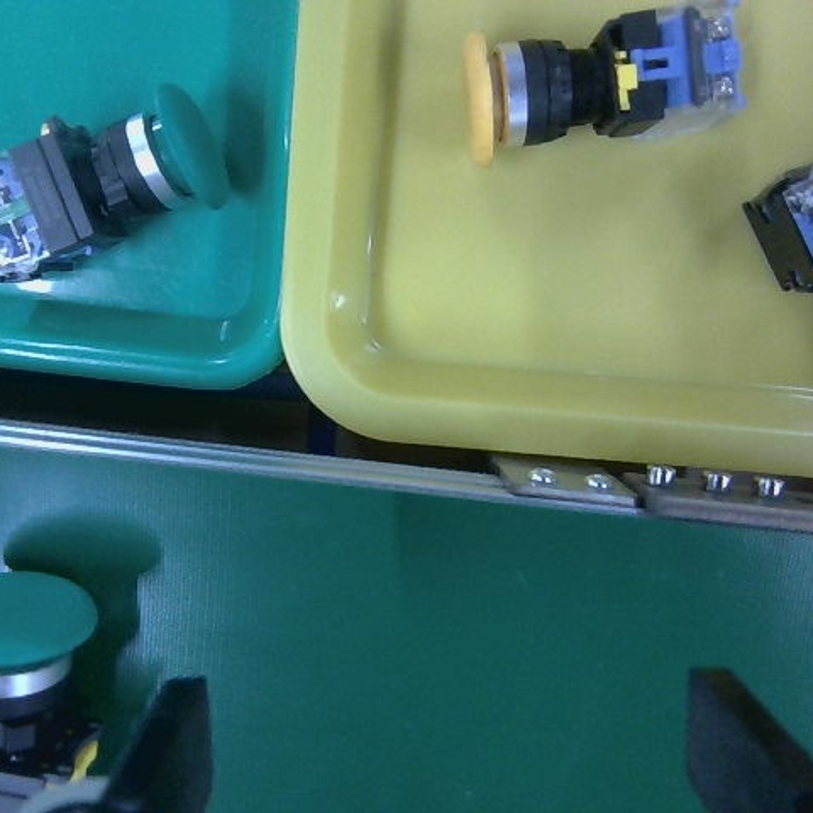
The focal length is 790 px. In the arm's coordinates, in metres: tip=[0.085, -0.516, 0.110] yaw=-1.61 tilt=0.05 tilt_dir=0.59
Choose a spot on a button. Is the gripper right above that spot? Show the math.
Button: at (11, 680)
Spot straight below the gripper: (436, 617)
Error right in the picture ≈ -0.105 m
Error up in the picture ≈ -0.009 m
Picture right, in the arm's axes = (cos(yaw), sin(yaw)) = (cos(-1.61), sin(-1.61)) = (-0.039, -0.999)
Picture up, in the arm's axes = (-sin(yaw), cos(yaw)) = (0.999, -0.039)
Move = error right × picture right + error up × picture up = -0.105 × (-0.039, -0.999) + (-0.009) × (0.999, -0.039) = (-0.005, 0.105) m
Goal = tip + move = (0.085, -0.516) + (-0.005, 0.105) = (0.080, -0.411) m
Distance to move = √((-0.005)² + 0.105²) = 0.105 m
Lined up (within 0.02 m)? 0.105 ≥ 0.02, so no
